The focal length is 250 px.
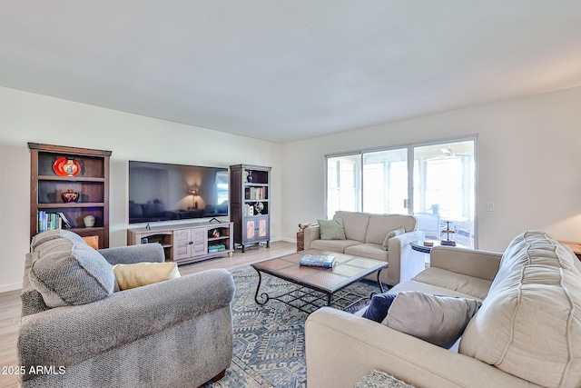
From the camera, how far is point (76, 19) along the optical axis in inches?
72.2

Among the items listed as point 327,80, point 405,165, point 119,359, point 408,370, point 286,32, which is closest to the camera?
point 408,370

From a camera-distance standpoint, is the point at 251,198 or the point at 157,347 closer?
the point at 157,347

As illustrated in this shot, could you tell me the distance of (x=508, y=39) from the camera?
2.06m

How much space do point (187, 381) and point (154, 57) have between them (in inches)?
101

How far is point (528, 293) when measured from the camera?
808mm

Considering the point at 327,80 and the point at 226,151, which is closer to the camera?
the point at 327,80

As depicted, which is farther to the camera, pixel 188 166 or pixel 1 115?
pixel 188 166

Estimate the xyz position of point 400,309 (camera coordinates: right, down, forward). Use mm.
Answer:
(436, 456, 1006)

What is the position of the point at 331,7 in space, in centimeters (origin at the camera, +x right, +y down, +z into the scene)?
(28, -126, 172)

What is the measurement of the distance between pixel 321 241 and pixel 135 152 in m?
3.24

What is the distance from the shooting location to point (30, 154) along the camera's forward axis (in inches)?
121

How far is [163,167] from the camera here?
4152 mm

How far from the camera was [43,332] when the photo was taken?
3.23 ft

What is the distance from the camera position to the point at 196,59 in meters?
2.38

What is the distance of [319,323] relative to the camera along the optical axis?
1111 mm

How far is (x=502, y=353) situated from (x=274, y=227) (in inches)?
216

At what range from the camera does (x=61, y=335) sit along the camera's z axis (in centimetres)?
102

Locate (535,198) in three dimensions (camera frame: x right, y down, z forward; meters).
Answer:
(3.14, 0.06, 3.26)

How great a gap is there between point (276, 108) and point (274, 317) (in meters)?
2.75

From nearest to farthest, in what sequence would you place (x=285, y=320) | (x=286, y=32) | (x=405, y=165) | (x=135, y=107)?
(x=286, y=32) < (x=285, y=320) < (x=135, y=107) < (x=405, y=165)

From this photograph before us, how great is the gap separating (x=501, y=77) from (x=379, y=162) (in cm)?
219

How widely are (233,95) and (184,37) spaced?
120 centimetres
